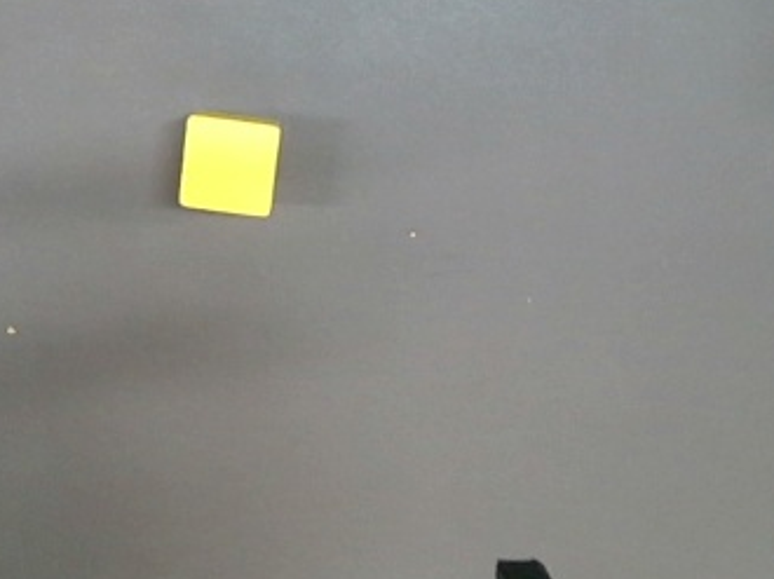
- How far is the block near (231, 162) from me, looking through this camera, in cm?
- It's roughly 47.8 cm from the lens.
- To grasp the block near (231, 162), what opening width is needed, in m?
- That'd be about 0.051 m.
